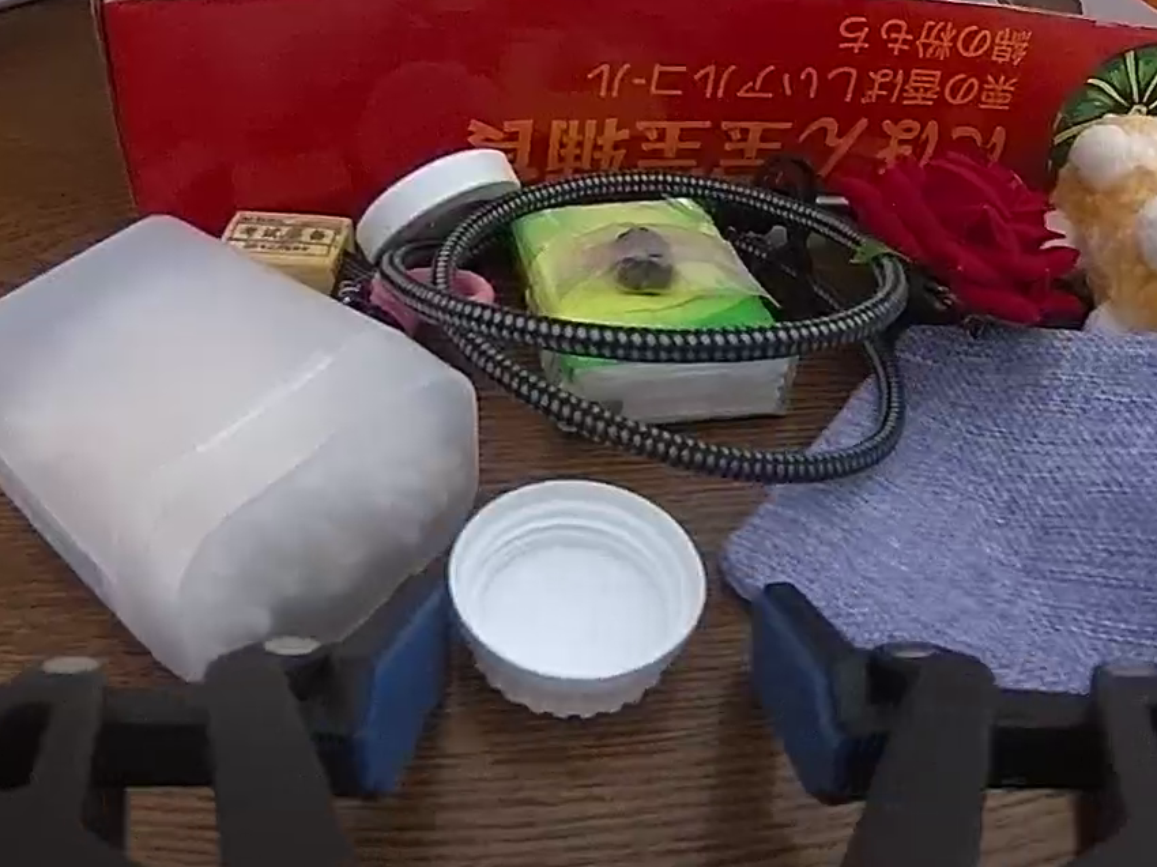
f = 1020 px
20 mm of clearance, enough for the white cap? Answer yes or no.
no

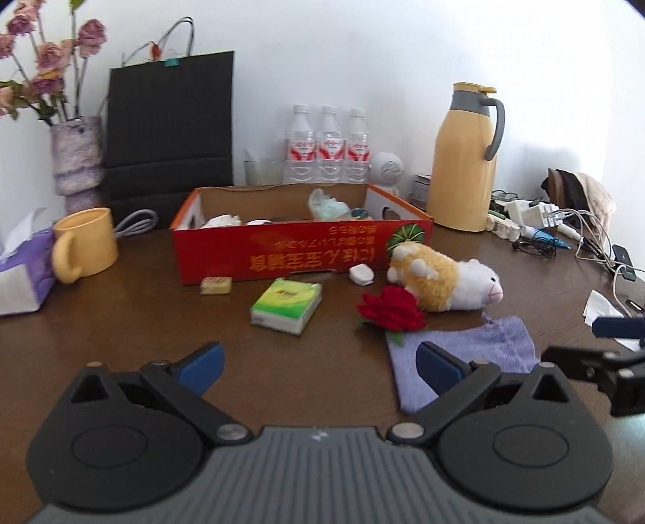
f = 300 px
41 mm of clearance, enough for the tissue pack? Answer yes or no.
no

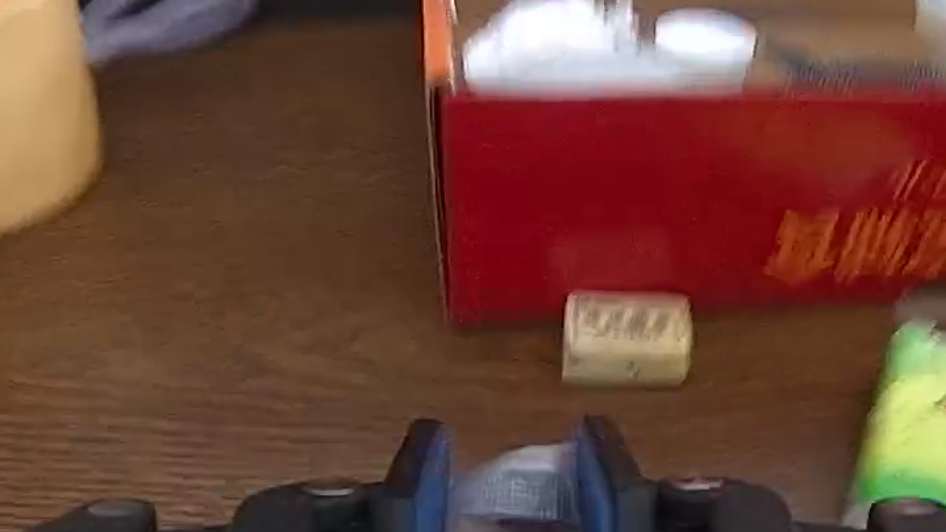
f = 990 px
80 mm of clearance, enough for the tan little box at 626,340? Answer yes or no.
yes

